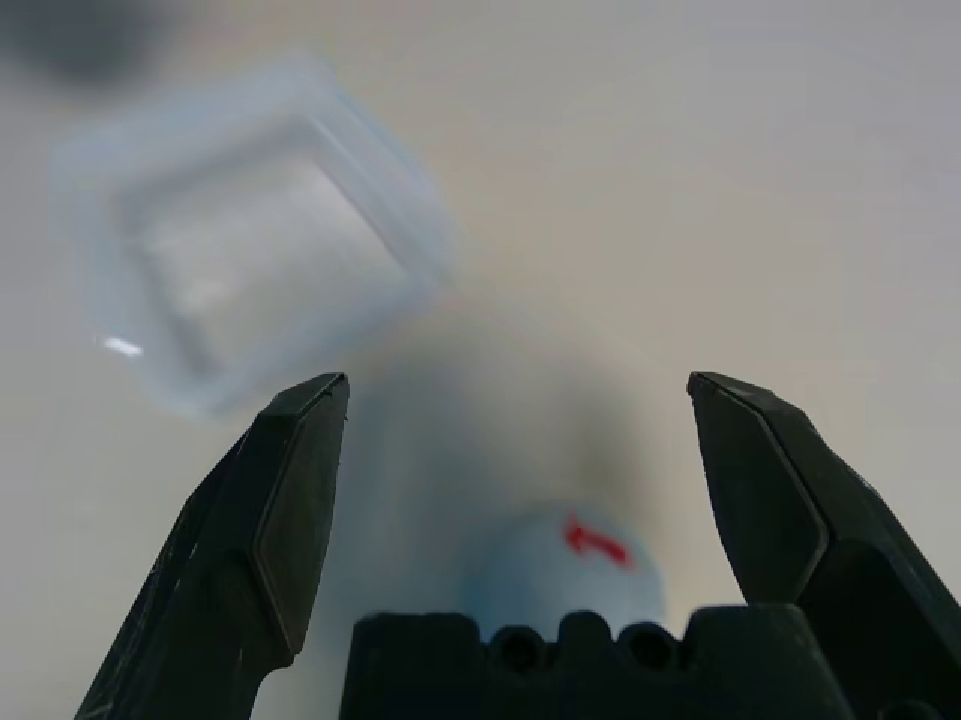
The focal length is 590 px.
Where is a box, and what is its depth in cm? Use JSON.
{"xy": [247, 225], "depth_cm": 26.1}
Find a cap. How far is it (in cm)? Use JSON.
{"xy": [559, 579], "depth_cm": 18.0}
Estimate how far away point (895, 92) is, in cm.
29.5
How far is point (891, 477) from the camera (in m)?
0.193
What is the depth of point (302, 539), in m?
0.093
